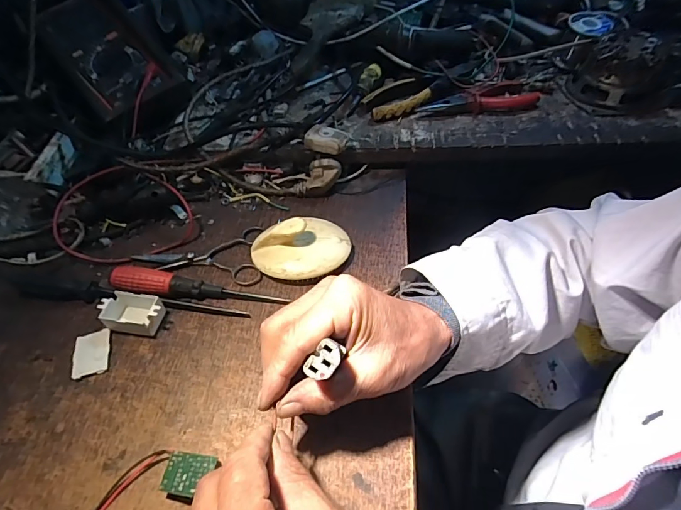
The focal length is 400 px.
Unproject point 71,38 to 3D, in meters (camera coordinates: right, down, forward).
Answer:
(-0.333, -0.268, 0.501)

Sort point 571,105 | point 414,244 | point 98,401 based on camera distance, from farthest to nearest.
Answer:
point 414,244
point 571,105
point 98,401

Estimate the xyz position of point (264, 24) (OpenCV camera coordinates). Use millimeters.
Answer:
(-122, -370, 649)

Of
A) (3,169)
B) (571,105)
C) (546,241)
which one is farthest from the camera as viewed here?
(571,105)

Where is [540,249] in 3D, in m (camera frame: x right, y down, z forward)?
(0.167, -0.004, 0.339)

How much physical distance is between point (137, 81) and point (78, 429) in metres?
0.390

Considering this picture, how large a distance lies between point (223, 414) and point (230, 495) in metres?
0.117

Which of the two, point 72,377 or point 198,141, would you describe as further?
point 198,141

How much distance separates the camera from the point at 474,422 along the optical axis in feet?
1.825

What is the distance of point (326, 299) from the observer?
0.248 meters

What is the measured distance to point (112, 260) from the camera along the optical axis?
392mm

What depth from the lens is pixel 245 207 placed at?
0.444 meters

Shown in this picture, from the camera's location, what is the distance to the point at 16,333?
34.9cm

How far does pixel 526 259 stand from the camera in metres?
0.336

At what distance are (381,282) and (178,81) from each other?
0.359 m

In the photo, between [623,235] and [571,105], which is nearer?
[623,235]

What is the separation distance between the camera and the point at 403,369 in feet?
0.835

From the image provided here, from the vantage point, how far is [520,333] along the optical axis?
0.320 m

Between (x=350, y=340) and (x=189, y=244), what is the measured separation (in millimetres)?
235

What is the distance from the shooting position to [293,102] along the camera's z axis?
0.523 m

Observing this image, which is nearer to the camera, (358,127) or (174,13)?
(358,127)

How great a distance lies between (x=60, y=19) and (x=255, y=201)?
0.353 m

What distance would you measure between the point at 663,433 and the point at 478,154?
30.4 cm
